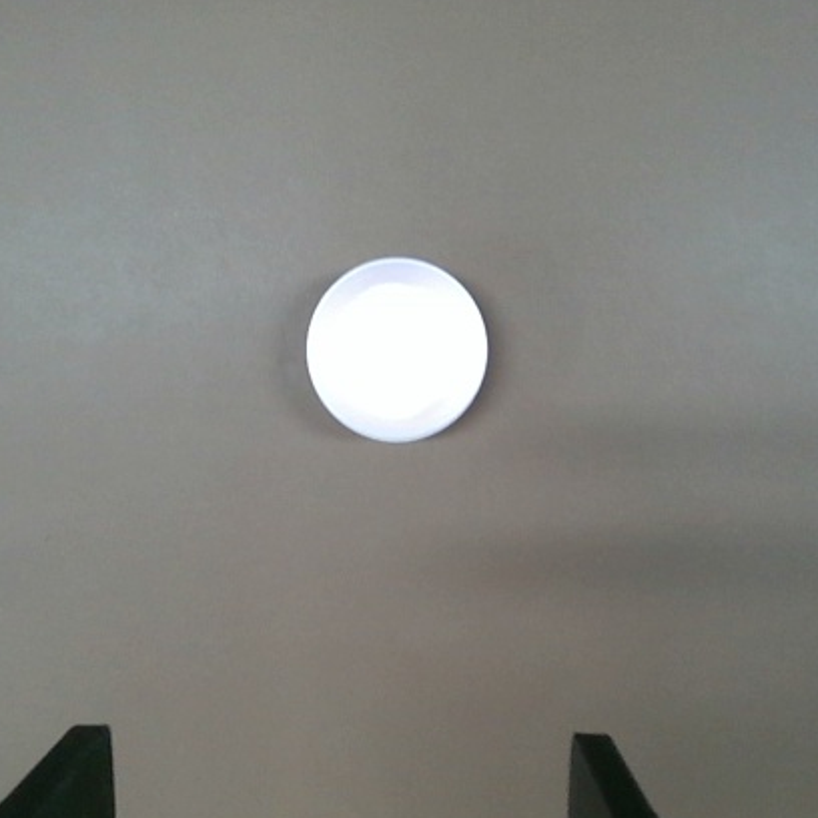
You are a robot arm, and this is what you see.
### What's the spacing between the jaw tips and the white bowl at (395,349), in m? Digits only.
0.400

